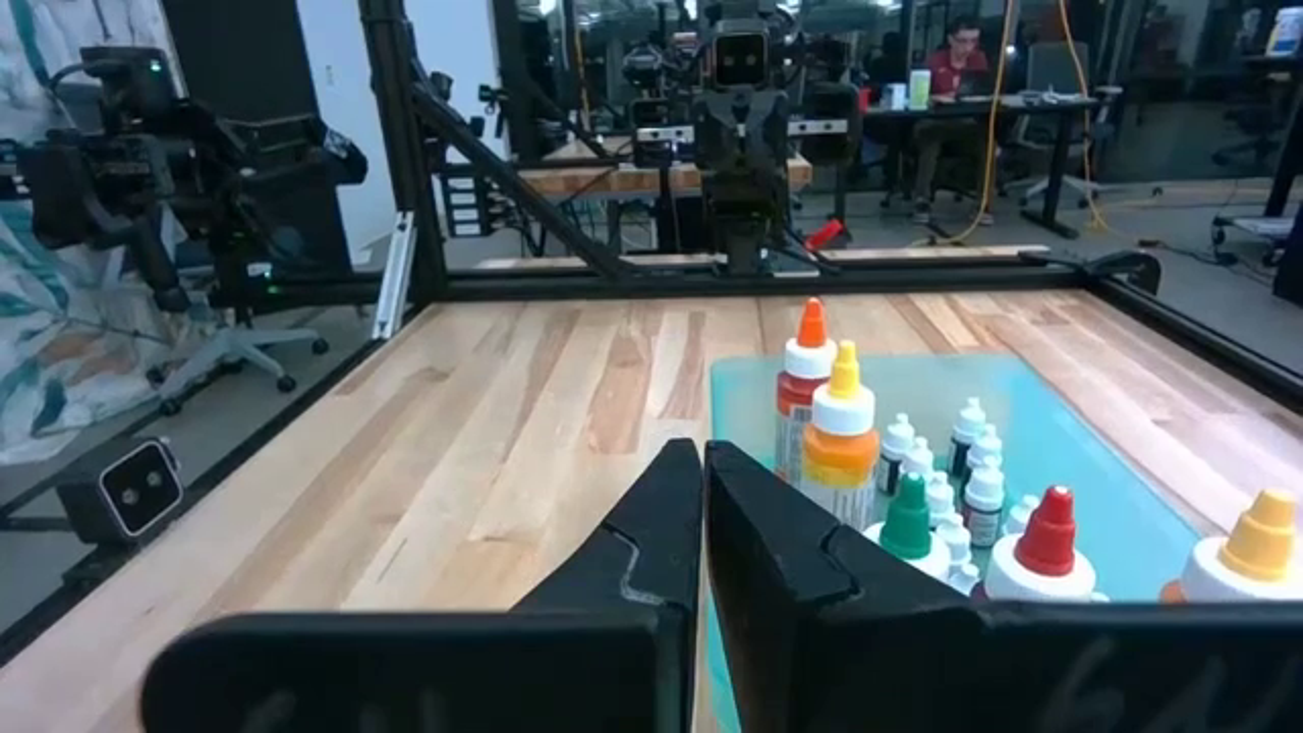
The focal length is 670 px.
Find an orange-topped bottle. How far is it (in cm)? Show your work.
Location: (839, 430)
Endpoints: (805, 432), (878, 437)
Size in the image = √((878 - 805)² + (437 - 432)²) = 73 px
Actual size ≈ 3.2 cm
Depth = focal length × actual size / size in the image = 670 × 3.2 / 73 = 29.4 cm
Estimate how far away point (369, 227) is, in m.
3.518
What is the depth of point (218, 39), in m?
3.076
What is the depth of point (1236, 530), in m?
0.189
